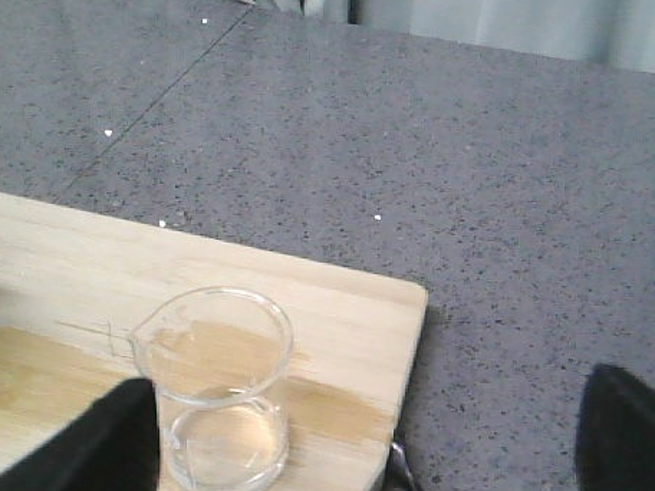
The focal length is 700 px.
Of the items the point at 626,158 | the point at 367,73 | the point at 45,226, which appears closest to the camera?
the point at 45,226

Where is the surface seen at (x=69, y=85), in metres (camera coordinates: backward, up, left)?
(-0.504, 0.112, 0.179)

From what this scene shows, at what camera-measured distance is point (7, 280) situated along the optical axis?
1.084 ft

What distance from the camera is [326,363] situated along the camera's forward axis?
297 mm

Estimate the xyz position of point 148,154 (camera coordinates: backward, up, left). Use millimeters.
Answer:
(-443, 56, 110)

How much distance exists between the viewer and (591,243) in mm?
390

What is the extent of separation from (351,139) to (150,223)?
145mm

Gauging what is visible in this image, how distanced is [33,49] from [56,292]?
11.41 inches

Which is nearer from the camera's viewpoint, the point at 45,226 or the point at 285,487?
the point at 285,487

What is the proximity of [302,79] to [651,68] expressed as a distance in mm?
291

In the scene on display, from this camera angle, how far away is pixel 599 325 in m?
0.342

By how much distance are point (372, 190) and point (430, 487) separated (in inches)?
7.71

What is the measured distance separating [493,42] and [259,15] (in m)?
0.202

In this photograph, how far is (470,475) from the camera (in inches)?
10.98

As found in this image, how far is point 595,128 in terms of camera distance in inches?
19.18

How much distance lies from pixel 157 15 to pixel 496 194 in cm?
34.2

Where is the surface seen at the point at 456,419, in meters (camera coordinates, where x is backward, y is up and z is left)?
(-0.298, -0.074, -0.055)

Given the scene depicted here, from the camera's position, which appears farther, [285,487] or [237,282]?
[237,282]

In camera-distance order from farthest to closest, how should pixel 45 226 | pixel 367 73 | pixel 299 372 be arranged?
pixel 367 73 > pixel 45 226 > pixel 299 372

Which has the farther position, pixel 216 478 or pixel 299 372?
pixel 299 372

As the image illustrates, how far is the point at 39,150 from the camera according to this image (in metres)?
0.443

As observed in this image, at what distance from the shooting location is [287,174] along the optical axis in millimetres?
432

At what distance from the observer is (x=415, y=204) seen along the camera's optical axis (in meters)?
0.413
